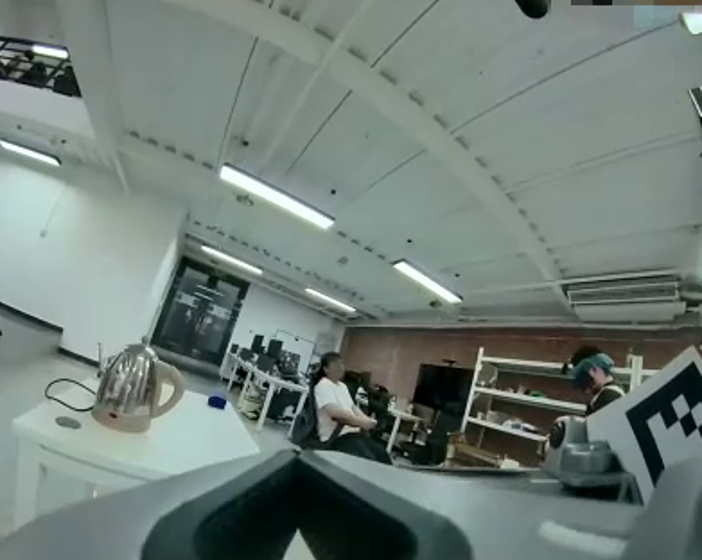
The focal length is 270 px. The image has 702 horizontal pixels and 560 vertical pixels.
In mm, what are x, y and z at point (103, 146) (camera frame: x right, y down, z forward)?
(-2699, -1670, 2197)

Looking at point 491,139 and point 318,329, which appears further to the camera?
point 318,329

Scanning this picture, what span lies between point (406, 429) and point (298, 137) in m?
4.47

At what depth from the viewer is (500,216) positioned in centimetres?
223.8

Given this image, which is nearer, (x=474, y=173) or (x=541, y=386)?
(x=474, y=173)

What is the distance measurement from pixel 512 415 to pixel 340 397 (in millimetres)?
2749

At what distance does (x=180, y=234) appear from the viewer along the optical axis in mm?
3976

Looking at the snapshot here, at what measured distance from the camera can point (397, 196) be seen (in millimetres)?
2717

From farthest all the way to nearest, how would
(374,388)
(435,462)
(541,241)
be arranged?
(374,388) → (435,462) → (541,241)

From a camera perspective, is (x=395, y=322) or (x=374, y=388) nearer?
(x=374, y=388)

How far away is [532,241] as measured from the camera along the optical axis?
2550 millimetres

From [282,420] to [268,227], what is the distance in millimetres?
3083

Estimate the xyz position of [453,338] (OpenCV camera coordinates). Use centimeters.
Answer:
(181.0, 98.2, 468.6)

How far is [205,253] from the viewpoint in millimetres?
4478

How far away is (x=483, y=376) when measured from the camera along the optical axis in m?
3.76

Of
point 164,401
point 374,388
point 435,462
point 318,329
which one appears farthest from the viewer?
point 318,329

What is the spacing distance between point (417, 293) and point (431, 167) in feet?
9.43

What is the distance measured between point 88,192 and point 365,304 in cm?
513.7

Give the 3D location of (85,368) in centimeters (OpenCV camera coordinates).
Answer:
(-335.0, 106.2, 231.2)

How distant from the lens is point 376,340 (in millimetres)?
5658

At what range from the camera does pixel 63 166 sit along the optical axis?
2624 mm

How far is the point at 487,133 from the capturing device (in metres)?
1.80

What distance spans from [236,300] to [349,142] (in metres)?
3.62
